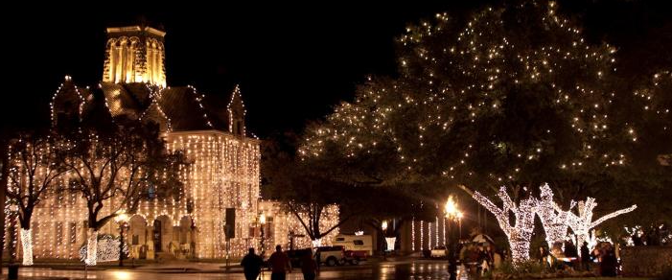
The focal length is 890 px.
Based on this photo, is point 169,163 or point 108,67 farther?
point 108,67

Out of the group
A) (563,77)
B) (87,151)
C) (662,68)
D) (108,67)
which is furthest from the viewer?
(108,67)

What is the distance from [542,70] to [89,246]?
36801 mm

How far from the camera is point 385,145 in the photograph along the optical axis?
120 ft

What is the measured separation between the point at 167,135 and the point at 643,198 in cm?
3837

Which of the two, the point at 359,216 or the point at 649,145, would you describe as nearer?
the point at 649,145

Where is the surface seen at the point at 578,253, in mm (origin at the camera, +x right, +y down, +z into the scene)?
(11768, 5512, 43151)

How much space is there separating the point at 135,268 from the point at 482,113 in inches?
1281

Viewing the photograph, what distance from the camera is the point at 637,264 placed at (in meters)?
30.3

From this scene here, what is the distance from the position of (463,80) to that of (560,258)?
1009cm

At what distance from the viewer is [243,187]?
72.3 meters

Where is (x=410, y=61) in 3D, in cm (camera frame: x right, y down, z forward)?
(268, -280, 3181)

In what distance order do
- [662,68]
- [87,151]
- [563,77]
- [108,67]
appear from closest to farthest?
[662,68], [563,77], [87,151], [108,67]

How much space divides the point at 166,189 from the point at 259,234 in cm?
1798

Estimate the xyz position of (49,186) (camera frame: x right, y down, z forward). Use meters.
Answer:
(-20.86, 3.38, 64.63)

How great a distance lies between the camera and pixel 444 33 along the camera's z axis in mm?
30233

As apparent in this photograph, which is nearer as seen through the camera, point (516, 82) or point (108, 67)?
point (516, 82)

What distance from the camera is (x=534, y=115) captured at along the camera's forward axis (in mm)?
26626

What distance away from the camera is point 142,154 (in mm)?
57247

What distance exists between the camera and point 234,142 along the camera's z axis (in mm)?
71478

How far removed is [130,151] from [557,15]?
34889 mm

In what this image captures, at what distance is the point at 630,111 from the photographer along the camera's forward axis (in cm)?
2821

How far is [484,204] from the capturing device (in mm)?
38858
